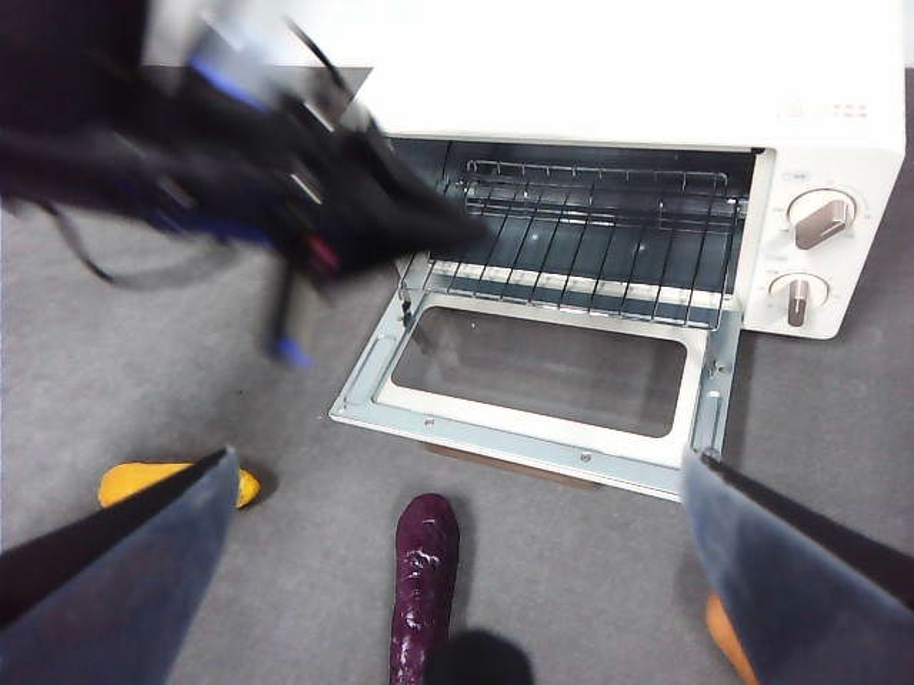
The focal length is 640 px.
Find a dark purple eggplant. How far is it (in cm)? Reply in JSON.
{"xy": [426, 528], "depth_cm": 44.6}
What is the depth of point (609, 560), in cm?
44.6
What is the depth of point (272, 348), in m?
0.30
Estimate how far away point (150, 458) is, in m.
0.57
